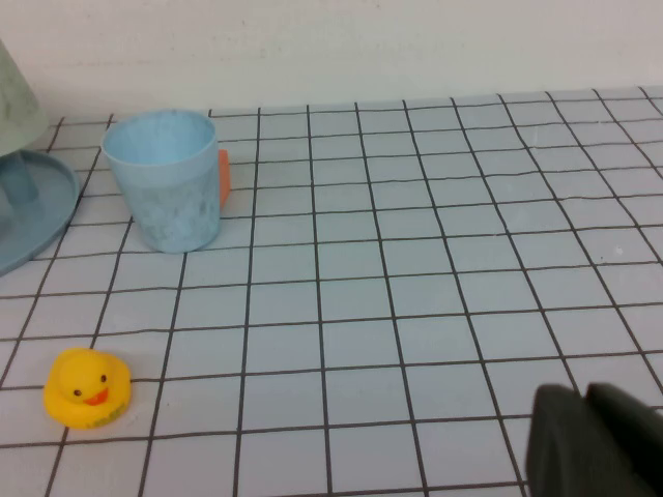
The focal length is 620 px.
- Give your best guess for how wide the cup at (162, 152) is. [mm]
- Maybe 68 mm.
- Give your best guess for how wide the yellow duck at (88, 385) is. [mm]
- Maybe 44 mm.
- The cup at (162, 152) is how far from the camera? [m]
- About 0.460 m.
